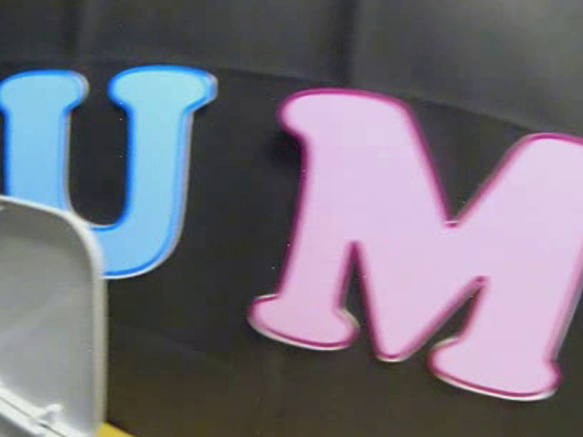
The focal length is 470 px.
Of the two, the point at (x=209, y=342) and the point at (x=83, y=254), the farther is the point at (x=209, y=342).
Between the point at (x=70, y=203) and the point at (x=12, y=337), the object deeper in the scene is the point at (x=70, y=203).
Relative to the camera, the point at (x=330, y=400) sits at a depth of 48 cm.
In the depth comparison of the point at (x=453, y=150) and the point at (x=16, y=377), the closer one is the point at (x=16, y=377).
A straight line from the point at (x=453, y=150) to the point at (x=83, y=254) would be 34 cm long.
